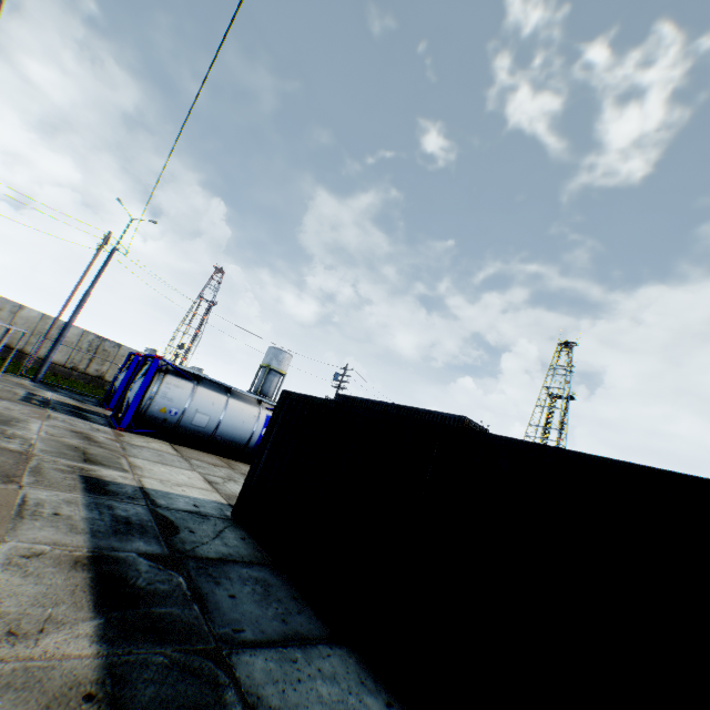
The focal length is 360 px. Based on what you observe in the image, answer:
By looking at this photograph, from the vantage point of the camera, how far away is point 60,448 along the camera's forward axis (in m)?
8.15

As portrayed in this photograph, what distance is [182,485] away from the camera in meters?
8.86

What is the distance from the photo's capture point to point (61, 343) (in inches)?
698

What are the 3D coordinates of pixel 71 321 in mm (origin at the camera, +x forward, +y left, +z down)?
(17906, 14297, -1707)

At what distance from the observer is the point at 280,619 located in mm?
4457

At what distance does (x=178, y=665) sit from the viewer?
3.13 m

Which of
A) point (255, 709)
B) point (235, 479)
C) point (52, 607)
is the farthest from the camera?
point (235, 479)

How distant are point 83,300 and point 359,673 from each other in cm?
2094

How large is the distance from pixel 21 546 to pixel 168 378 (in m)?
10.7

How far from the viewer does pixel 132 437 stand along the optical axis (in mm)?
12547

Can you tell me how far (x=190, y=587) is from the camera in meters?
4.43

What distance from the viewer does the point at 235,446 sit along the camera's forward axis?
51.8 ft

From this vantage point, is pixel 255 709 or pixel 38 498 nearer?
pixel 255 709

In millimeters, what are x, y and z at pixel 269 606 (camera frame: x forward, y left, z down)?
(4676, 1132, 3310)

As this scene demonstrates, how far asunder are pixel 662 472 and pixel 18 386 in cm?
1977

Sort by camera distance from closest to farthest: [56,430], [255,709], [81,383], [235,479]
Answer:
[255,709] < [56,430] < [235,479] < [81,383]

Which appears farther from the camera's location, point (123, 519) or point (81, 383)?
point (81, 383)

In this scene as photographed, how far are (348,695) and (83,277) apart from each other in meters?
26.3

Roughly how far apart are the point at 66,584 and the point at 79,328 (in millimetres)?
27809

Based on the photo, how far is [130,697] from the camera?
8.73 ft

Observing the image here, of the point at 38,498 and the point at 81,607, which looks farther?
the point at 38,498

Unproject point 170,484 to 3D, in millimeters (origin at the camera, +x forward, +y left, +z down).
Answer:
(8562, 4455, 3117)

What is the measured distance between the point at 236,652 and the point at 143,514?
3609 millimetres
